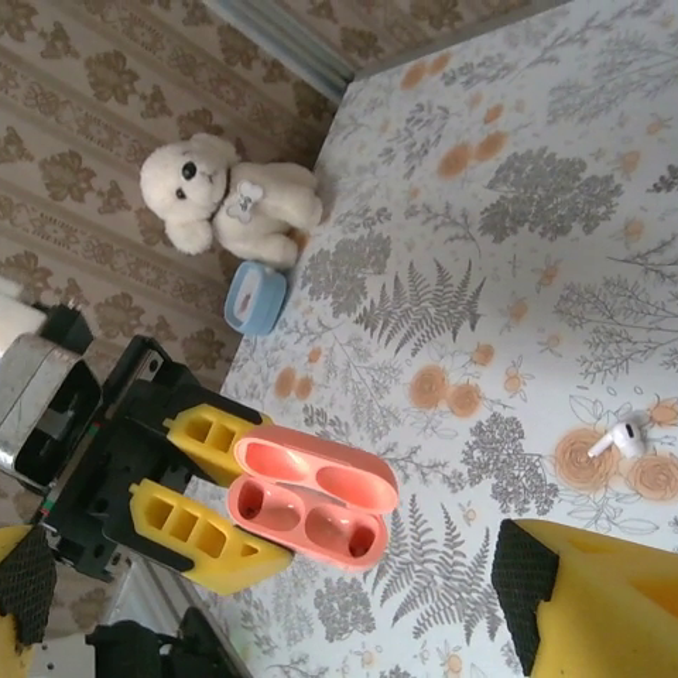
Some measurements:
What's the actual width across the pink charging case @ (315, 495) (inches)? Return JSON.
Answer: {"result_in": 2.1}
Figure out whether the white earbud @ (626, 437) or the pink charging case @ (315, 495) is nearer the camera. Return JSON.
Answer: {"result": "pink charging case"}
